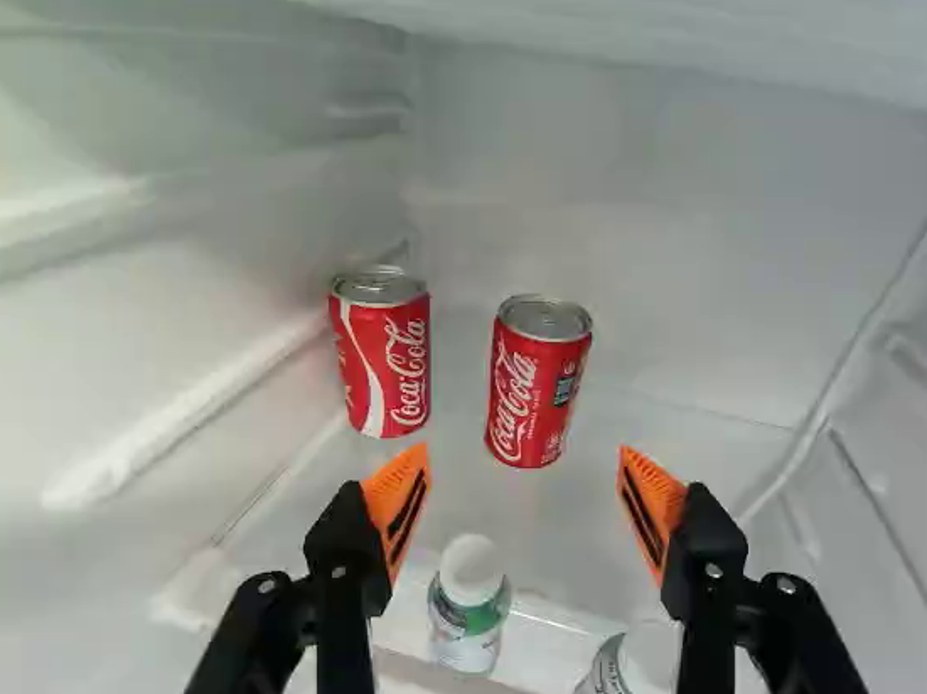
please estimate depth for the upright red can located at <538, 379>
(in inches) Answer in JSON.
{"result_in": 9.2}
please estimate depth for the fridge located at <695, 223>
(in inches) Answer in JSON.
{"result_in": 11.2}
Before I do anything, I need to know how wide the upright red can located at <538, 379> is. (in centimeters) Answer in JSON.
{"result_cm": 5.6}
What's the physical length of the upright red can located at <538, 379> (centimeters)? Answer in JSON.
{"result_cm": 11.0}
